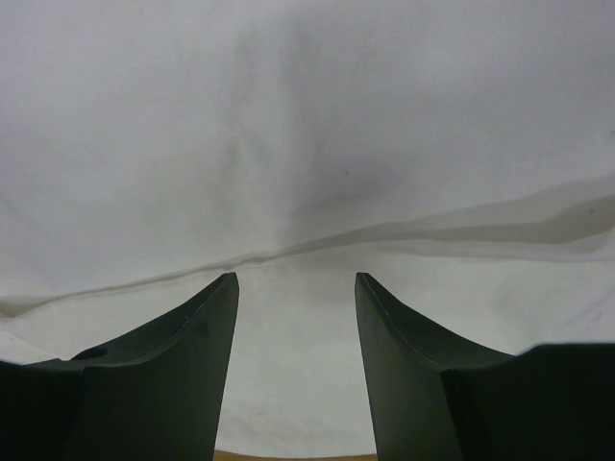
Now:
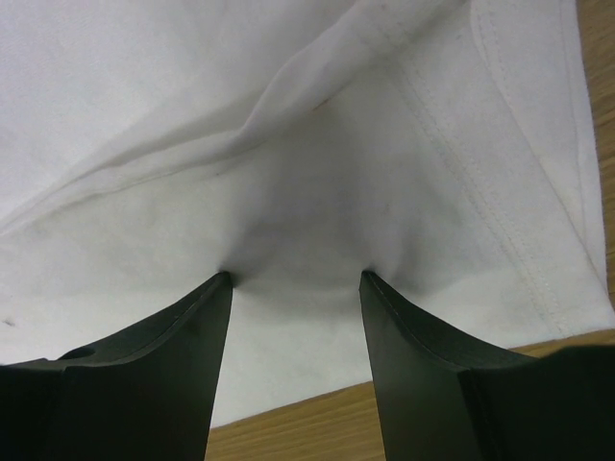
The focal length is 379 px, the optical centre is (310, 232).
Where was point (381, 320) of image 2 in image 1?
on the gripper
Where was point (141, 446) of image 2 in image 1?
on the gripper
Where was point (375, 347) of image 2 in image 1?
on the gripper
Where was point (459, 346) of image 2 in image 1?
on the gripper
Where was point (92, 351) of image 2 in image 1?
on the gripper
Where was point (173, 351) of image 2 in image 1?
on the gripper
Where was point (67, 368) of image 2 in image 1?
on the gripper
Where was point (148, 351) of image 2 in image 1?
on the gripper
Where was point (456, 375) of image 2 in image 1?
on the gripper
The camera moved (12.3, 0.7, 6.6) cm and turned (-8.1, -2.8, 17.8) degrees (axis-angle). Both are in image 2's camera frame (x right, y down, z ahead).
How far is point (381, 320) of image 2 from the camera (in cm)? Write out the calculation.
Same point in image 1: it moves with the camera, so can't triangulate
Estimated depth ≈ 11.0 cm
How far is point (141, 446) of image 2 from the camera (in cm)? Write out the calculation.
Same point in image 1: it moves with the camera, so can't triangulate
Estimated depth ≈ 7.3 cm
